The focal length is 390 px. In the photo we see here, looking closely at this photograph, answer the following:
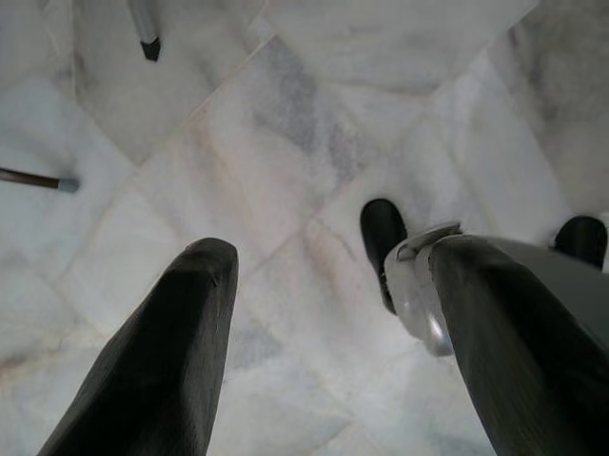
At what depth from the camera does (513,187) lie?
60.0 cm

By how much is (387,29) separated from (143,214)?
511 mm

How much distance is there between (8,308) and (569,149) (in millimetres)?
1021

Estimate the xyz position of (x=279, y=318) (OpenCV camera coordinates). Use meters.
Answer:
(-0.050, 0.153, 0.664)

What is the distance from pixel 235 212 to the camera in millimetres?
658

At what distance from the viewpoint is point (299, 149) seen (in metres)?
0.634

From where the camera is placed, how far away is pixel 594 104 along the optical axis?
0.578m

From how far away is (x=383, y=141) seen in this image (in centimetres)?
61.6

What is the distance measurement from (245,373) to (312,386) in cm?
11.9

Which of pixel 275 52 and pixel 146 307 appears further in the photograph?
pixel 275 52

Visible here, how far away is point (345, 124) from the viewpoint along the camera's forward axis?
2.039 feet

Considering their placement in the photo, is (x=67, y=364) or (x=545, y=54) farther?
(x=67, y=364)

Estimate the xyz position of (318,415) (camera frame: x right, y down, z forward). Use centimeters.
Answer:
(1.7, 32.4, 67.1)

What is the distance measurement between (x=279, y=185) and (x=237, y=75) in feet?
0.640

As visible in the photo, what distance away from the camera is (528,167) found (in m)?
0.595

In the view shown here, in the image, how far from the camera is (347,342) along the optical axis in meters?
0.652

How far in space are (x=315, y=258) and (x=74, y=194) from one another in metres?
0.451

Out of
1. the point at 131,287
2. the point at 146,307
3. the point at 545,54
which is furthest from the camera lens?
the point at 131,287

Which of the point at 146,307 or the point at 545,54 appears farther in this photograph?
the point at 545,54

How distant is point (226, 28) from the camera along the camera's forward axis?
0.630m

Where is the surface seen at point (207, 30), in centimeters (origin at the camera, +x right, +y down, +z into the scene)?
(-16.7, -33.0, 63.3)

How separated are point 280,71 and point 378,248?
32.8 cm

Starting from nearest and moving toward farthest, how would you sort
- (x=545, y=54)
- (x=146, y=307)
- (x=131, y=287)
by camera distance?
(x=146, y=307) → (x=545, y=54) → (x=131, y=287)
